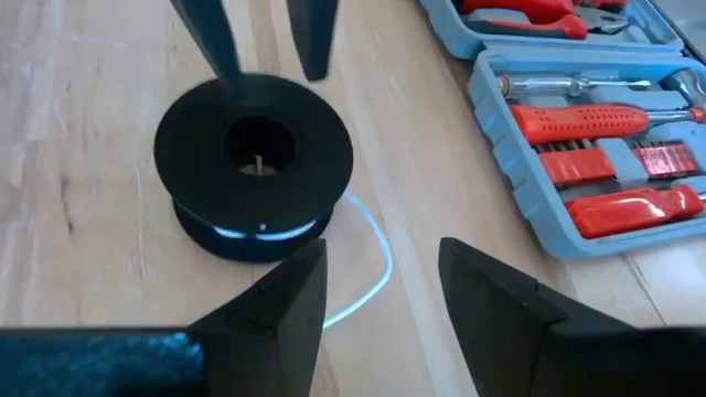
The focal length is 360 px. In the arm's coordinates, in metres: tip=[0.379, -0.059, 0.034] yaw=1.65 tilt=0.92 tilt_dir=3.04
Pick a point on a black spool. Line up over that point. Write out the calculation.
Black spool: pixel (254, 152)
Where the gripper would land: (356, 295)
Gap right in the picture ≈ -0.046 m
Gap up in the picture ≈ 0.049 m
Picture right, in the arm's axes = (cos(yaw), sin(yaw)) = (cos(1.65), sin(1.65)) = (-0.079, 0.997)
Picture up, in the arm's axes = (-sin(yaw), cos(yaw)) = (-0.997, -0.079)
Move = gap right · picture right + gap up · picture up = -0.046 · (-0.079, 0.997) + 0.049 · (-0.997, -0.079) = (-0.045, -0.050) m
Target = tip + move = (0.379, -0.059) + (-0.045, -0.050) = (0.334, -0.109) m
Distance to move = √((-0.045)² + (-0.050)²) = 0.067 m
Lined up before moving (within 0.02 m)? 0.067 ≥ 0.02, so no
